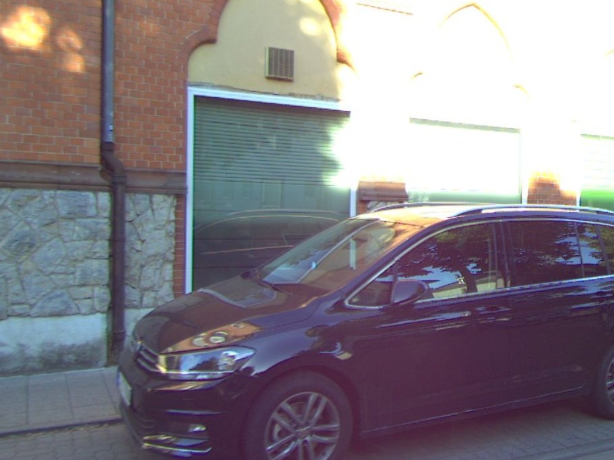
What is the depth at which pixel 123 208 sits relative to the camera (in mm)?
7109

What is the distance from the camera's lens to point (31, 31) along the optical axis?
262 inches

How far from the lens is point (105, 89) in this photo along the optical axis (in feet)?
22.7

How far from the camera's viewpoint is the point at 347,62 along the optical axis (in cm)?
807

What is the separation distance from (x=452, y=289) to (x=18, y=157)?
4.18 meters

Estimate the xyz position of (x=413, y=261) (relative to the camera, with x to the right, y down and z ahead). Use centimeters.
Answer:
(92, 26, 562)

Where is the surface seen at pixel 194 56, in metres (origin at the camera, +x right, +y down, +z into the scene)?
(-1.19, -1.82, 7.49)

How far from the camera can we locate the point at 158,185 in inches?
285

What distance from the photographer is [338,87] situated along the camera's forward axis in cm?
810

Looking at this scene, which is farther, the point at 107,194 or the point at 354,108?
the point at 354,108

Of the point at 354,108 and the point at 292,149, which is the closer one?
the point at 354,108

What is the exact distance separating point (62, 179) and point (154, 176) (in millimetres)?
908

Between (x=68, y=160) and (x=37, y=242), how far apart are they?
0.78 meters

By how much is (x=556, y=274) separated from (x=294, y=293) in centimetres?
192

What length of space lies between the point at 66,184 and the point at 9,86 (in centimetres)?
98

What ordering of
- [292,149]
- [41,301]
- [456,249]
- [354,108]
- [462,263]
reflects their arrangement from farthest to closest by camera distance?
1. [292,149]
2. [354,108]
3. [41,301]
4. [456,249]
5. [462,263]

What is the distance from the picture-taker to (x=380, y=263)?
14.1 feet

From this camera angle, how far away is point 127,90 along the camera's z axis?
712 cm

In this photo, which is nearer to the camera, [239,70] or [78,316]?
[78,316]

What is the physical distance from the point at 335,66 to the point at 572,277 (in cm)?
423

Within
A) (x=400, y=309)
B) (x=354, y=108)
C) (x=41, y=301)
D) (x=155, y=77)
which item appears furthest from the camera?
(x=354, y=108)

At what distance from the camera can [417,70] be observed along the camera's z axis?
8484 millimetres

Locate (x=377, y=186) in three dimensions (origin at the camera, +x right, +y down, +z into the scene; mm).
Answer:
(890, -521, 8136)
